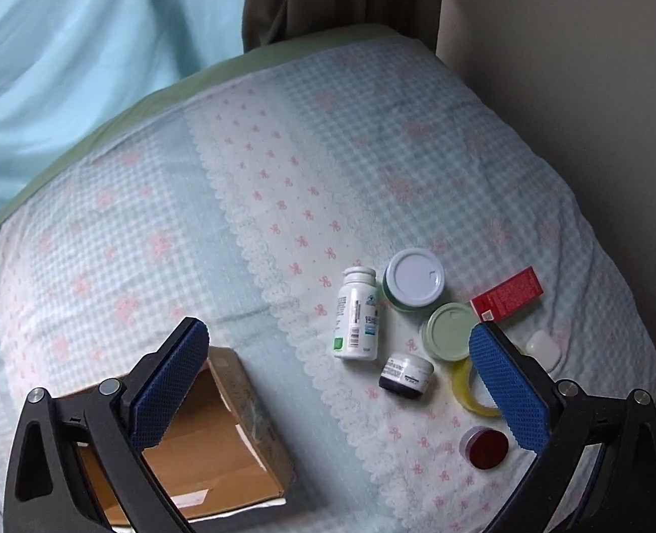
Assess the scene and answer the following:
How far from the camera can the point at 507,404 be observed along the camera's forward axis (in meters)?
0.080

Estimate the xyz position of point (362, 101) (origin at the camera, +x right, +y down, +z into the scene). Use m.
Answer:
(0.056, -0.278, 0.471)

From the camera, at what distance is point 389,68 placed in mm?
496

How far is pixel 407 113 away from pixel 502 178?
19.1cm

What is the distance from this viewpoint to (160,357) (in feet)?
0.288

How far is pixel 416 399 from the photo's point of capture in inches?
13.50

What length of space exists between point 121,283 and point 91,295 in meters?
0.066

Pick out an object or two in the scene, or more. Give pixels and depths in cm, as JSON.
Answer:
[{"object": "white bottle", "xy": [356, 316], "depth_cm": 33.2}, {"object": "cardboard box", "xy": [219, 444], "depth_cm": 32.4}, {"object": "tape roll", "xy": [466, 391], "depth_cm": 32.3}, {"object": "white case", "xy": [544, 347], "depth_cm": 33.3}]

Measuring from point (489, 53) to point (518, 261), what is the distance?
0.524 metres

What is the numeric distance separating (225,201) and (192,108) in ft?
0.729

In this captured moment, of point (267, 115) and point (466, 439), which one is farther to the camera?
point (267, 115)

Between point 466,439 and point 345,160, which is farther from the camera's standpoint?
point 345,160

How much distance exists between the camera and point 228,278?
38.9 centimetres

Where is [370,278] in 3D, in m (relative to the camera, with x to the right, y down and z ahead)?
(0.049, 0.014, 0.355)

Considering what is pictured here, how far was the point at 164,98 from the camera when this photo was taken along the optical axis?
1.612ft

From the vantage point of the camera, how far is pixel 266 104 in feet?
1.555

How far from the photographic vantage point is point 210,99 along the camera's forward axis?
47.8 cm
